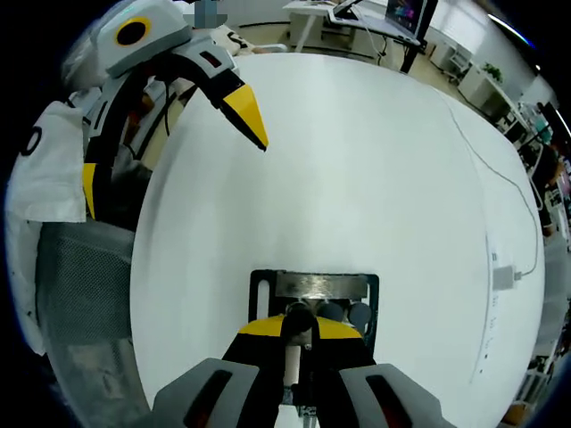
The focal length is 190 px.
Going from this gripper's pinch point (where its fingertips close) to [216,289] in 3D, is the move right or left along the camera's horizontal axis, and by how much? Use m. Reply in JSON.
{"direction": "left", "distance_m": 0.089}

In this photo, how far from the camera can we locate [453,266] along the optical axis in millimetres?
197

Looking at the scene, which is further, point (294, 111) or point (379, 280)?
point (294, 111)

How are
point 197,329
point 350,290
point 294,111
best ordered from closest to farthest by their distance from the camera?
point 350,290, point 197,329, point 294,111

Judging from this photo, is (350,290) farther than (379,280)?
No

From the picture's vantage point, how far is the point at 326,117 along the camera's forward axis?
0.251m

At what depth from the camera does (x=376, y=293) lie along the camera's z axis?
0.183 meters

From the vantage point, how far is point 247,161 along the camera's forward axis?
22.6cm

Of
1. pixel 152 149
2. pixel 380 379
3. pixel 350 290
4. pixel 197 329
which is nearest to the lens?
pixel 380 379

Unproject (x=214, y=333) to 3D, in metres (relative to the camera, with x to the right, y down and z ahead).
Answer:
(-0.089, 0.116, 0.172)

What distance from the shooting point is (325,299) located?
14.4cm

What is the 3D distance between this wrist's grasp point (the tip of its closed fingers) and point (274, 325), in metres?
0.045

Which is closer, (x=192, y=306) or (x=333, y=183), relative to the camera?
(x=192, y=306)

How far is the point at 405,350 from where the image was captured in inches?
6.67

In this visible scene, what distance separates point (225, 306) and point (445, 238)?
0.977ft

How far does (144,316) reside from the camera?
0.556ft

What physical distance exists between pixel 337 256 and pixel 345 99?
26.7 cm

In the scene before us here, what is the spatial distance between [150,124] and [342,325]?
5.398 ft

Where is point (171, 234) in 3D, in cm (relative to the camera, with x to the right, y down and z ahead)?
(-15.3, 0.8, 19.9)

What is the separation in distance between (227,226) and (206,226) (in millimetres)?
26

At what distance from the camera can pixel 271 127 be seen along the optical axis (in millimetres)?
242

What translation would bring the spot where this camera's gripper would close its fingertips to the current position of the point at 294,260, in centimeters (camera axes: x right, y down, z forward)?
(-0.4, -2.7, 7.1)

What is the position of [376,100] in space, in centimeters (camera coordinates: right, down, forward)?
(15.1, -23.9, 27.2)

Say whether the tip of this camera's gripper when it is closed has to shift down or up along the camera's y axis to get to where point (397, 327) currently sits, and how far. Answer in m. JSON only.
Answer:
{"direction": "down", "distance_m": 0.056}

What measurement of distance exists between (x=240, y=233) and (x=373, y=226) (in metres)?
0.151

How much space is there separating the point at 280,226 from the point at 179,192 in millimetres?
144

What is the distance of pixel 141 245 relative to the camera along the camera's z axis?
193 mm
